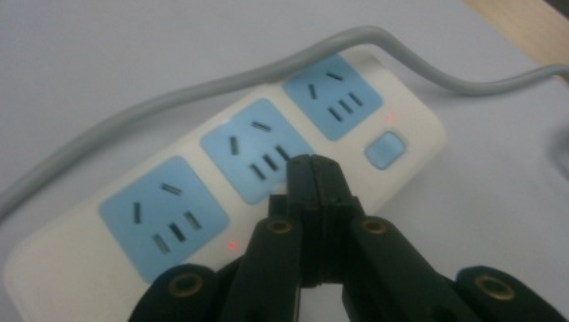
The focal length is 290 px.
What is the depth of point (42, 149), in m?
0.133
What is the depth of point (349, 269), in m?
0.073
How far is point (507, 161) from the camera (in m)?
0.162
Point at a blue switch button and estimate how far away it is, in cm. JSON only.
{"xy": [384, 150], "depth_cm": 12.2}
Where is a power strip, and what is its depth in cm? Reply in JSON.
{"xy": [175, 216], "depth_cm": 10.3}
